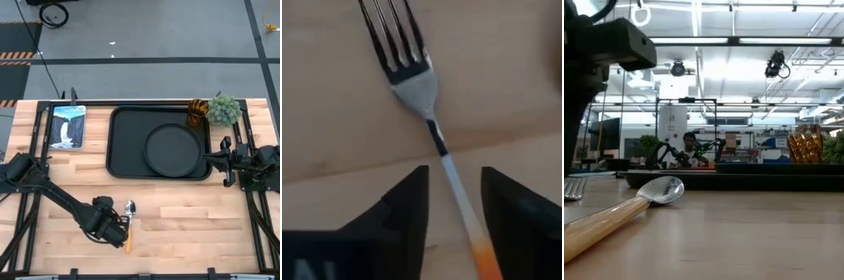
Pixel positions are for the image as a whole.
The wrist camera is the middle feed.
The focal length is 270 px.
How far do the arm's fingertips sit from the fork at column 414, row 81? 1.9 inches away.
